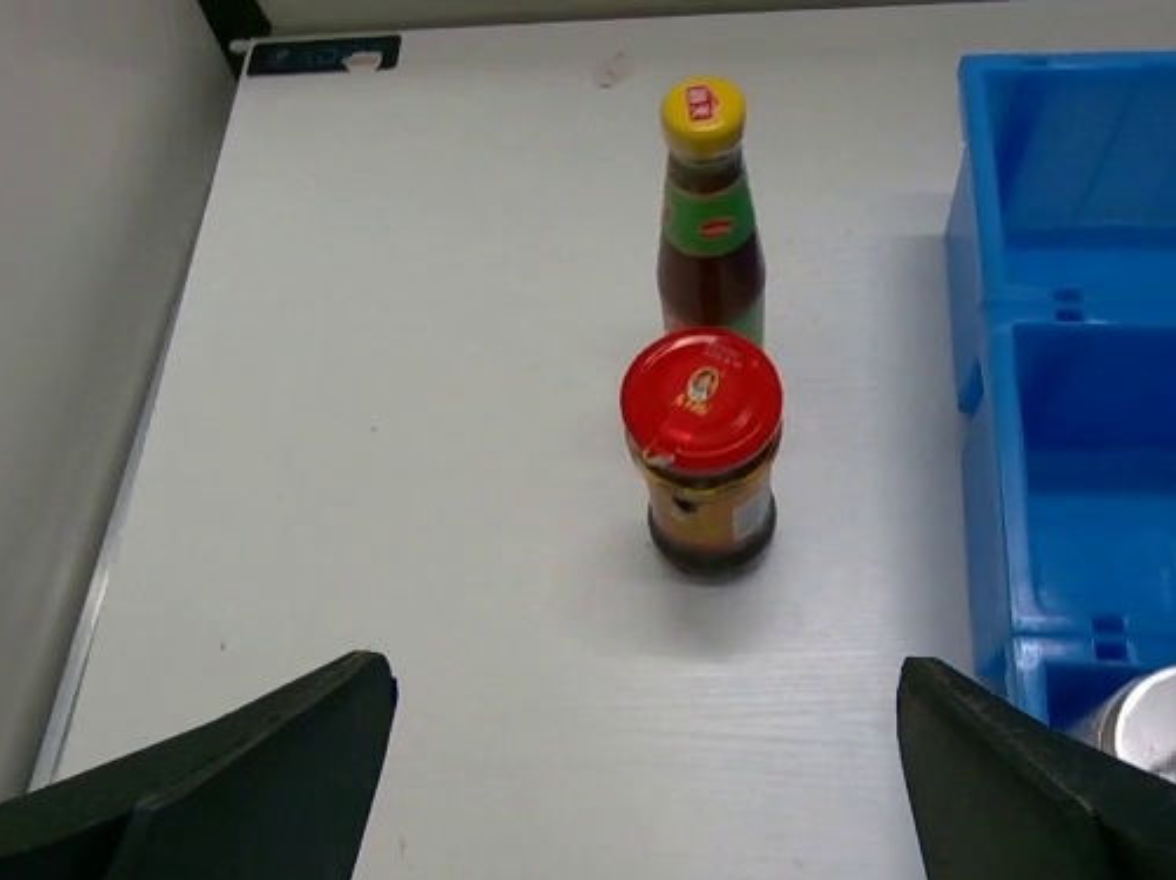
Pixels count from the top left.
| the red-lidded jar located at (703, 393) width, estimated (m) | 0.059 |
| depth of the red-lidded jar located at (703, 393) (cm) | 36.8 |
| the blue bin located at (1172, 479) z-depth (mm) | 481 |
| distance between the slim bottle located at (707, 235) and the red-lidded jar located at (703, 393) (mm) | 78 |
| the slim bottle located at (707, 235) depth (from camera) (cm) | 39.5 |
